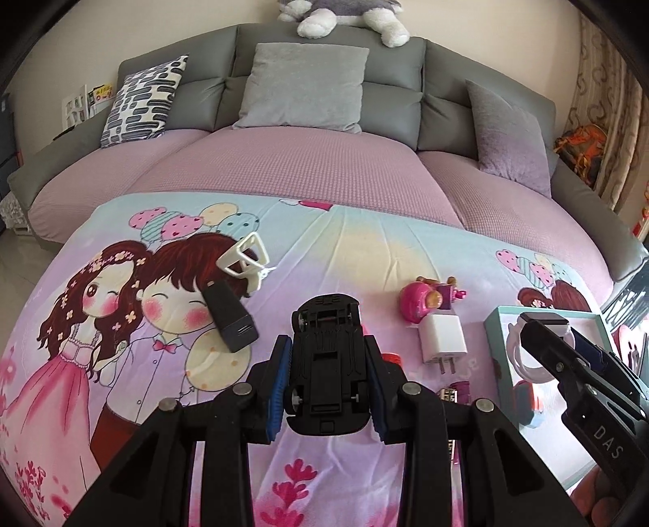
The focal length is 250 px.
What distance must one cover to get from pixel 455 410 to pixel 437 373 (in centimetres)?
16.2

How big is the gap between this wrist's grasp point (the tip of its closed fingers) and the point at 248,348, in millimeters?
109

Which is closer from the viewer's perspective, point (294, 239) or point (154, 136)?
point (294, 239)

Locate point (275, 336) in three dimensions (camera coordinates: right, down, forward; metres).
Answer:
(-0.044, 0.052, 0.221)

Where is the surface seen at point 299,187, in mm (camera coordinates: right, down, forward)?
(-43, -163, 423)

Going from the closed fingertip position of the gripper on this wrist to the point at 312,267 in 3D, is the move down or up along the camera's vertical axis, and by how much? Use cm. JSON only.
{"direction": "up", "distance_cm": 4.8}

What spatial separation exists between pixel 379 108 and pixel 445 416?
36.73 inches

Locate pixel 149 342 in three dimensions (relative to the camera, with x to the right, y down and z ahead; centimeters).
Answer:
(-17.2, 6.2, 19.6)

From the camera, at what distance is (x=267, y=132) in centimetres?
60.9

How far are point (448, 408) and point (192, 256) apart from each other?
29.0 cm

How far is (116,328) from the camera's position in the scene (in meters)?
0.194

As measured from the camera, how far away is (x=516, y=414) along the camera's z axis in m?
0.147

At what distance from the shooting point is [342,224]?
338mm

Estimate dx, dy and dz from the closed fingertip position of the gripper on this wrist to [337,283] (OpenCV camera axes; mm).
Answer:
(15, -29, 137)

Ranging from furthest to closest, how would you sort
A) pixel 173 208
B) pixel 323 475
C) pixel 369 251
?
pixel 173 208 > pixel 369 251 > pixel 323 475

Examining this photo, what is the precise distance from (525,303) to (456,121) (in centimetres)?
78.6

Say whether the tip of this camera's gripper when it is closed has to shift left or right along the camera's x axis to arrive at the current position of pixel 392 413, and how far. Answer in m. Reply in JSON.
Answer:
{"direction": "right", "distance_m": 0.022}

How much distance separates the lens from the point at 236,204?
1.155 feet

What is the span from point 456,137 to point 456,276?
748 mm

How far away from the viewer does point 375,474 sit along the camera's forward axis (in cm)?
14.5

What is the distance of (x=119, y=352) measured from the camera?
0.180 meters

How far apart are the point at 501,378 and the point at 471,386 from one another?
3.5 cm

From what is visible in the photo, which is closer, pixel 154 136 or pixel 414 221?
pixel 414 221

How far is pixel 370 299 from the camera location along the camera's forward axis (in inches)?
10.17

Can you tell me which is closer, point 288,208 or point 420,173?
point 288,208

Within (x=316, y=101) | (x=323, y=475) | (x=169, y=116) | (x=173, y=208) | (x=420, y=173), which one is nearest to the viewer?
(x=323, y=475)

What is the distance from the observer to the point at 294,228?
1.055 ft
